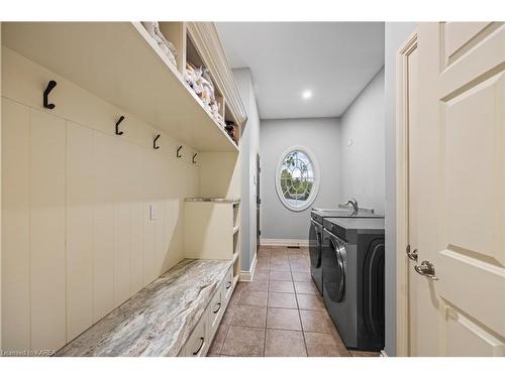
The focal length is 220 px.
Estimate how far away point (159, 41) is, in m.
0.827
